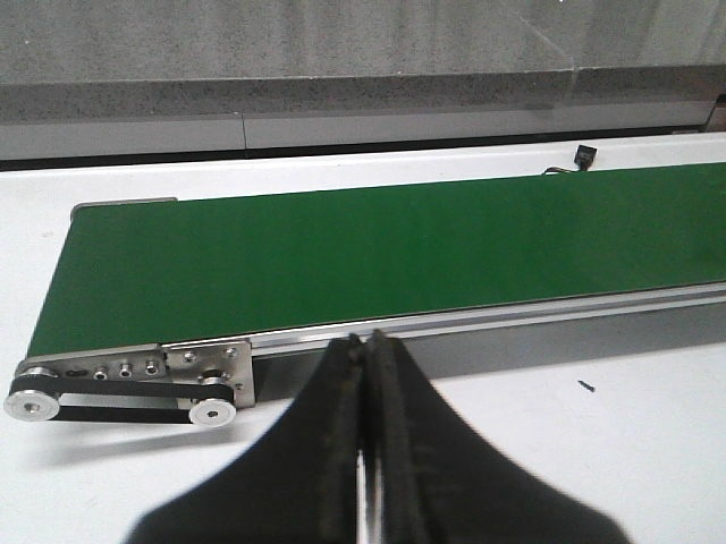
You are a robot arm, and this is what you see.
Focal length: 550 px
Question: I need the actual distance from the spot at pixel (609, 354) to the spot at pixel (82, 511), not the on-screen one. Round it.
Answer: approximately 38 cm

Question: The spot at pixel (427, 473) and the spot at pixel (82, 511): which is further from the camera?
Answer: the spot at pixel (82, 511)

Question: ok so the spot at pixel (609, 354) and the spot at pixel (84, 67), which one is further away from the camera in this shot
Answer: the spot at pixel (84, 67)

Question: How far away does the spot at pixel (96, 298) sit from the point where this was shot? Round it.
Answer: approximately 36 cm

